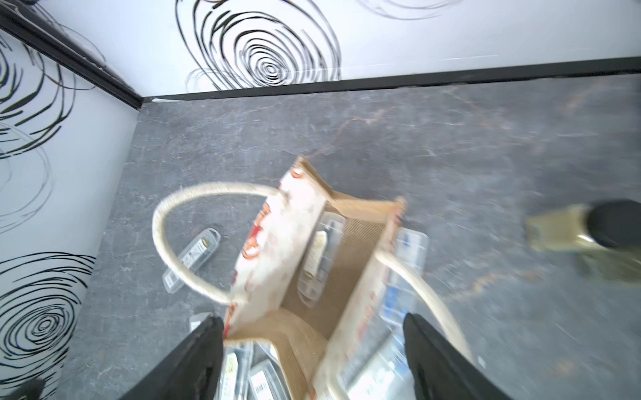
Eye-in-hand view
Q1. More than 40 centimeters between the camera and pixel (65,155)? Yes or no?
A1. yes

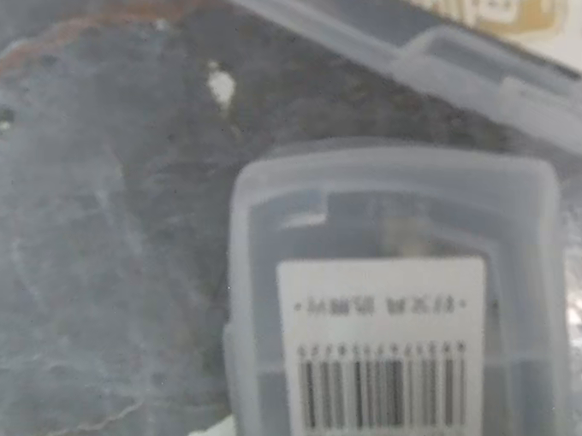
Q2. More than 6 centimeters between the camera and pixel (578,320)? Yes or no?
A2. yes

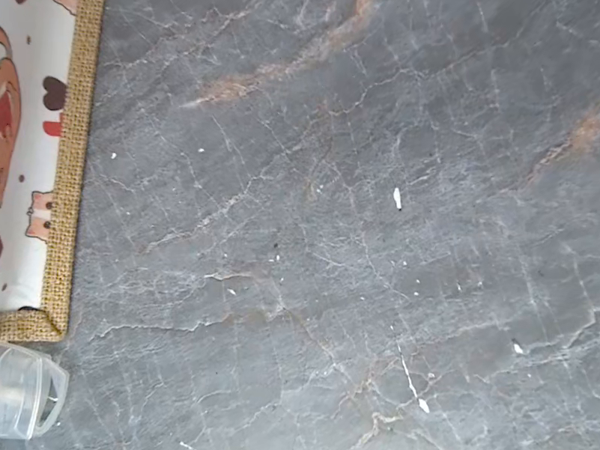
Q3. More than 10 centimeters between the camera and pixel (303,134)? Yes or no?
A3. yes

